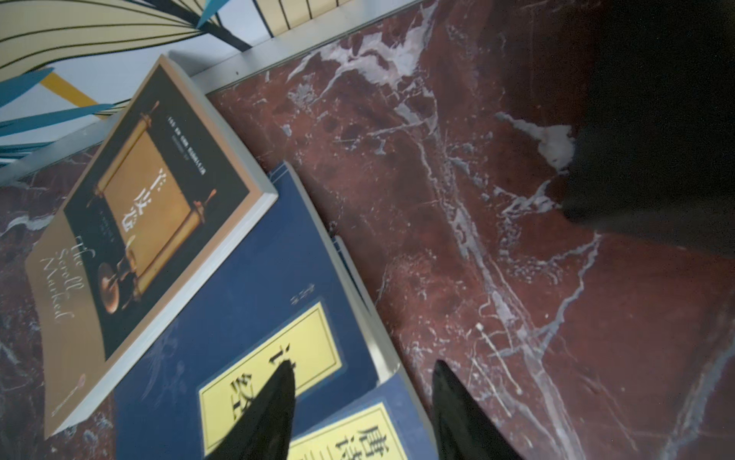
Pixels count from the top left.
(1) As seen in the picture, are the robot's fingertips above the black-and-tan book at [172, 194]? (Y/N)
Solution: N.
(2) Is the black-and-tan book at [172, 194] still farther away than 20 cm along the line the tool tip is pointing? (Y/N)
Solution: N.
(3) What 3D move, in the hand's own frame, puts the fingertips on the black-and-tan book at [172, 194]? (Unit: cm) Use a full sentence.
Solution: Go 12.5 cm to the left, 3.0 cm up and 9.7 cm forward.
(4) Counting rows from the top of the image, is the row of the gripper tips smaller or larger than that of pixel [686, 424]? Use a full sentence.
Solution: The row number is smaller for the gripper tips.
